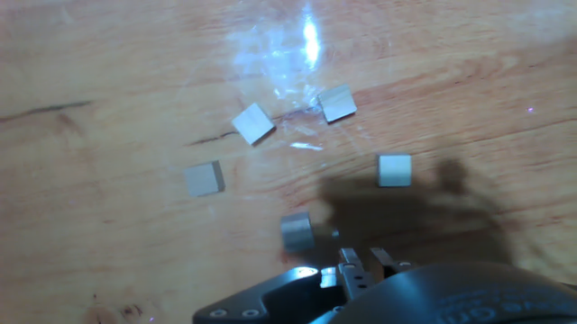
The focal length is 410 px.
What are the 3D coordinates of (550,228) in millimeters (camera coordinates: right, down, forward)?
(266, 67, 426)

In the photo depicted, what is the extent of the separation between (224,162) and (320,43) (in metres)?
0.155

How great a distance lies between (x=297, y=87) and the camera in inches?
16.23

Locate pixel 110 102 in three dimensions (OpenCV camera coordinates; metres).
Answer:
(-0.188, -0.063, 0.419)

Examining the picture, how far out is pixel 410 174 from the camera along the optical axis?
0.421 m

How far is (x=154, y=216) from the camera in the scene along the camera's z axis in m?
0.434

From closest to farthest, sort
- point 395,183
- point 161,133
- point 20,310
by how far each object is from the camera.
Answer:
point 395,183, point 161,133, point 20,310

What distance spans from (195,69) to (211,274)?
218mm

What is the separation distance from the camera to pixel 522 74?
405mm

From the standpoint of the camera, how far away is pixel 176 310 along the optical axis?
447 millimetres

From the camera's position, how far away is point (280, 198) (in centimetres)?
42.8

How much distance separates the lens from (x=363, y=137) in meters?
0.417

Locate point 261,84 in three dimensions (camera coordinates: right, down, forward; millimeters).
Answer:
(-34, -81, 413)

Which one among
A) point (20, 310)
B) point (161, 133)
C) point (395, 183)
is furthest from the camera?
point (20, 310)

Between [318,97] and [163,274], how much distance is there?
9.94 inches

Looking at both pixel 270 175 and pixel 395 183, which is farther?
pixel 270 175

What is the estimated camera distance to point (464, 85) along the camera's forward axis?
408 mm

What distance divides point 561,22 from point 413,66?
14.8 centimetres

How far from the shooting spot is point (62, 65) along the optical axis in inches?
16.34

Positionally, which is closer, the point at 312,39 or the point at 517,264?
the point at 312,39

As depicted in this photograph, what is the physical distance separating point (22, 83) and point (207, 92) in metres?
0.190

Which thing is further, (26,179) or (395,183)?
(26,179)

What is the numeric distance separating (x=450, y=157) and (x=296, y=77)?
177 millimetres
